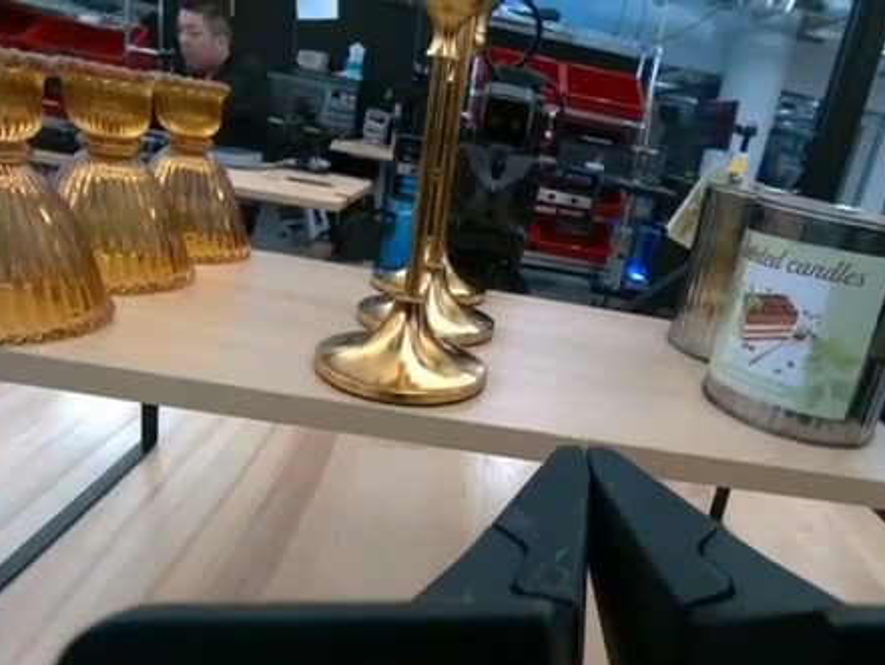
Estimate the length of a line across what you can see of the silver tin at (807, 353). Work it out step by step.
Actual size ≈ 9.1 cm
Endpoints: (782, 434), (853, 210)
Size in the image = sqrt((853 - 782)^2 + (434 - 210)^2) = 235 px
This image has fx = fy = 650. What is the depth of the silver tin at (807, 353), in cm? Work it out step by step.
Distance = focal length * actual size / size in the image = 650 * 9.1 / 235 = 25.2 cm
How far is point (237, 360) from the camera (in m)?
0.24
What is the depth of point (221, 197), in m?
0.36
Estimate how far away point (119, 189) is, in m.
0.28
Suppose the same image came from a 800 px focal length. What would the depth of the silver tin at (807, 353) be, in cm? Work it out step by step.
Distance = focal length * actual size / size in the image = 800 * 9.1 / 235 = 31.0 cm
